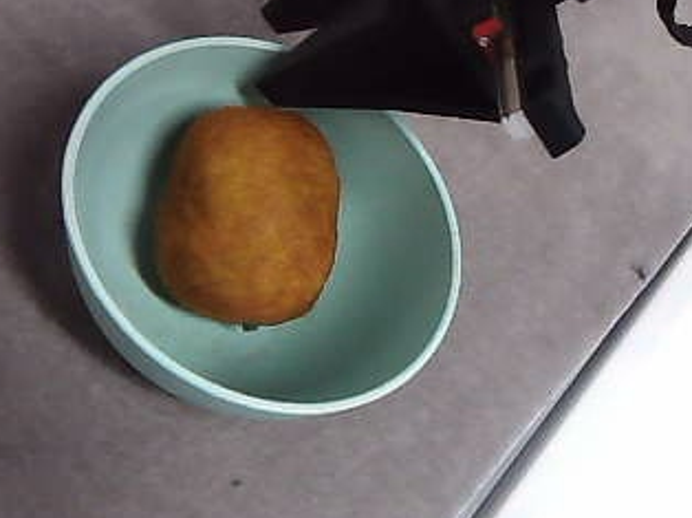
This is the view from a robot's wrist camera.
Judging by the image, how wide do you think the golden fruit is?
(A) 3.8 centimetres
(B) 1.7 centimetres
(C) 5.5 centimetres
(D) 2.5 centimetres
(C) 5.5 centimetres
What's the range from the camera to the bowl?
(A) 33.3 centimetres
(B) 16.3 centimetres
(A) 33.3 centimetres
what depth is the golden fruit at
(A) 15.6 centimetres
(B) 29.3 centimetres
(B) 29.3 centimetres
